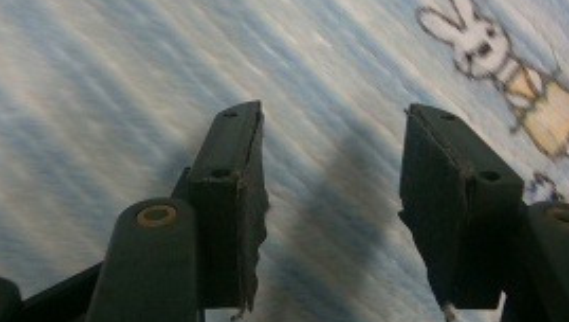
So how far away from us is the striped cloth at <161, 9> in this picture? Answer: 0.120 m
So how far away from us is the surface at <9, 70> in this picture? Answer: 0.113 m
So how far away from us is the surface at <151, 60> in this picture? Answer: 0.119 m
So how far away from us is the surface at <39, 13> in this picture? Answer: 0.116 m
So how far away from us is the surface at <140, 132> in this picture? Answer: 0.118 m
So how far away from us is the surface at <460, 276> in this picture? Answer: 0.078 m
